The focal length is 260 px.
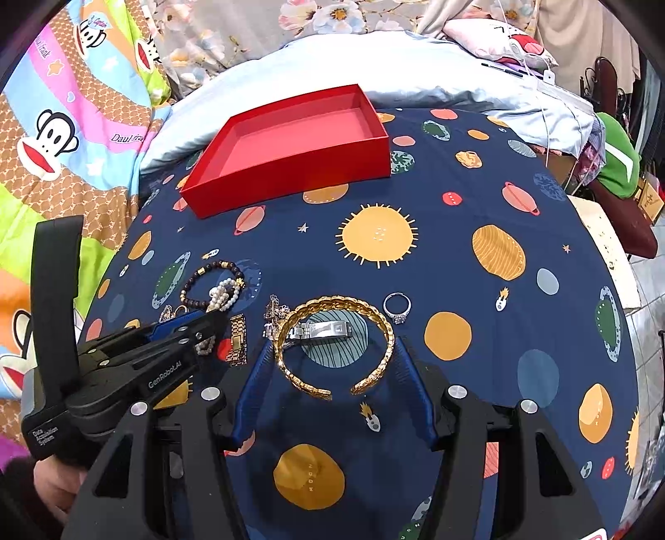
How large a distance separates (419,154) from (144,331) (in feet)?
1.115

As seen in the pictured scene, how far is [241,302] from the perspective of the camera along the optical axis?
21.3 centimetres

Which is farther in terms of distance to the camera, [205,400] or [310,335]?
[310,335]

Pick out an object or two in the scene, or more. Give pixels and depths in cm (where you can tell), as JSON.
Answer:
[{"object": "gold cuff bangle", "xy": [337, 345]}, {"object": "cloth", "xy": [478, 257], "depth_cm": 18.8}, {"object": "silver ring", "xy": [398, 308]}, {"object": "silver watch", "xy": [320, 330], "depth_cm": 17.0}]

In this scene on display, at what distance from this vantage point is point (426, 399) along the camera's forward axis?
71mm

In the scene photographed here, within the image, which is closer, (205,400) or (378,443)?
(205,400)

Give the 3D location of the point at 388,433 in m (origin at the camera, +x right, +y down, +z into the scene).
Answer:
(0.034, 0.095, 0.137)

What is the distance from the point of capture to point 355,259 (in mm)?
210

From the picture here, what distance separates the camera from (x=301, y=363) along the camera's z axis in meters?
0.174

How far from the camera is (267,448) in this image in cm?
14.3

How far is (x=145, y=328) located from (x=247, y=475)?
133 millimetres

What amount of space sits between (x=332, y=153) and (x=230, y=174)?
0.358 ft

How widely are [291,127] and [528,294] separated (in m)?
0.418

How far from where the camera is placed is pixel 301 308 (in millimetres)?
136

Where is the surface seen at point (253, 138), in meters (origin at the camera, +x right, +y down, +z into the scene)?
(-0.143, -0.249, 0.391)

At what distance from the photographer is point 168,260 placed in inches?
10.51

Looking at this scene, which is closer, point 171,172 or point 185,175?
point 185,175

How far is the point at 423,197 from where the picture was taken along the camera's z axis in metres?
0.235
